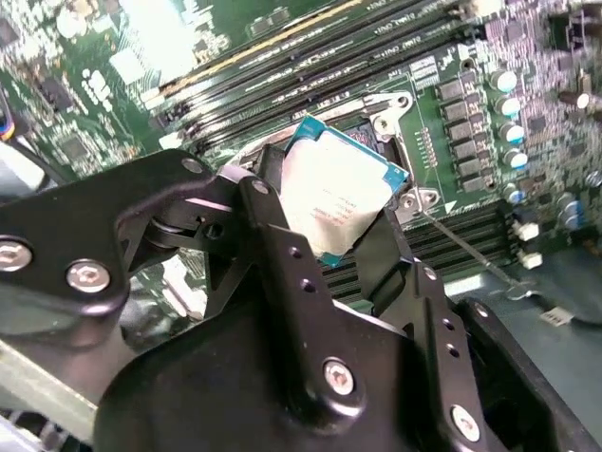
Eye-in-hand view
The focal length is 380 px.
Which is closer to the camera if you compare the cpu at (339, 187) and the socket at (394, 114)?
the cpu
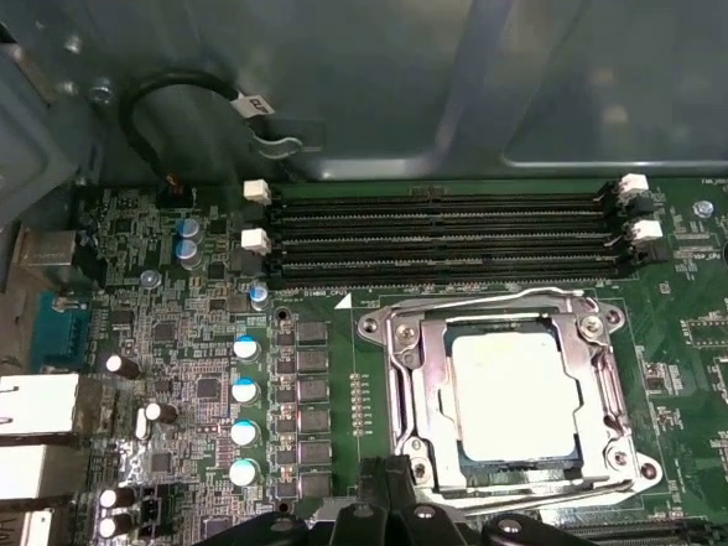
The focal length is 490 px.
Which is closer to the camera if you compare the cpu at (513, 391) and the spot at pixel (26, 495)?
the spot at pixel (26, 495)
